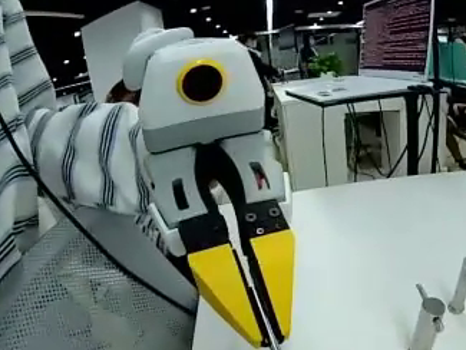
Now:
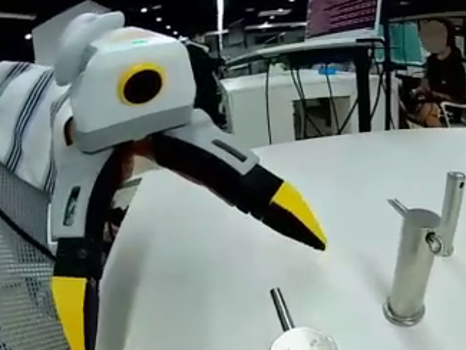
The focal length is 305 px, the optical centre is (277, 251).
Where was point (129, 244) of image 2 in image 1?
hidden
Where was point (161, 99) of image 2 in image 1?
moved
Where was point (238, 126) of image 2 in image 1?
[291, 136]
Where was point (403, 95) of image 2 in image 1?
[451, 111]
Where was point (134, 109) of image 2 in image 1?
moved
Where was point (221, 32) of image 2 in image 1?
[271, 32]
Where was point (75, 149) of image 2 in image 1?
moved
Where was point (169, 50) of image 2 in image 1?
moved
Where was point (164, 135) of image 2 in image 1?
moved
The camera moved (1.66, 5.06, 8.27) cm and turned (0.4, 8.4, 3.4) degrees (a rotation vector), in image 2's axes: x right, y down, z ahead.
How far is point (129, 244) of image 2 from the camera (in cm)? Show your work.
Match in image 1: hidden, so can't triangulate
Estimated depth ~ 27.0 cm
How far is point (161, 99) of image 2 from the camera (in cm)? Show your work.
Match in image 1: it moved, so can't triangulate
Estimated depth ~ 14.7 cm
